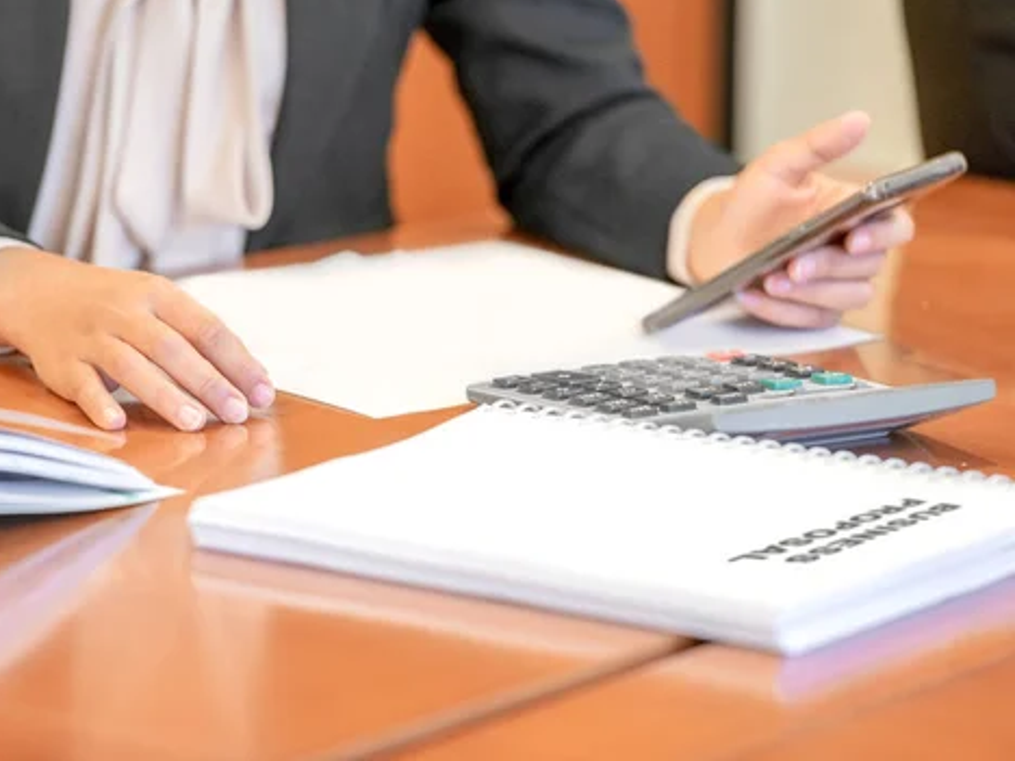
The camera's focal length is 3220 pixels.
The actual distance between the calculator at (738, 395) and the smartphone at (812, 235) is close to 7 inches.
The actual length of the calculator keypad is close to 5 inches.
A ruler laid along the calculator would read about 7 inches.
